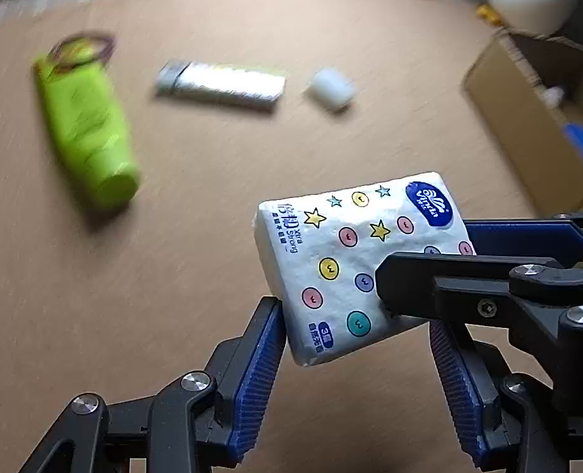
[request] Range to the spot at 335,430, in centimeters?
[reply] Around 16.6 cm.
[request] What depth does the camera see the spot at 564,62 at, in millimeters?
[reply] Estimated at 291 mm.
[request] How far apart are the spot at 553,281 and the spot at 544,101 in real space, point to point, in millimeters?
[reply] Best guess: 212 mm.
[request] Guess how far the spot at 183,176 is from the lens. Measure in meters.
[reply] 0.211 m from the camera.
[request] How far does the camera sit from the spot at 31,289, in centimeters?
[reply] It's 16.7 cm away.
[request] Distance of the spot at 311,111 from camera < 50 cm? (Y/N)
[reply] Y
